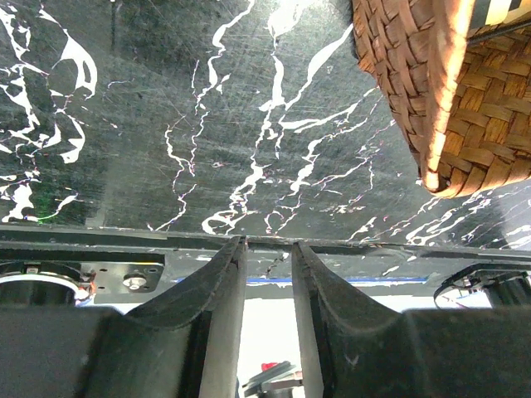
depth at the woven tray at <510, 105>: 12.7 centimeters
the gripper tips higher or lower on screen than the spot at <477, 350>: higher
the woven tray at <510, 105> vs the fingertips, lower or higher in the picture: higher
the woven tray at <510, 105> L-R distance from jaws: 8.7 centimeters to the right
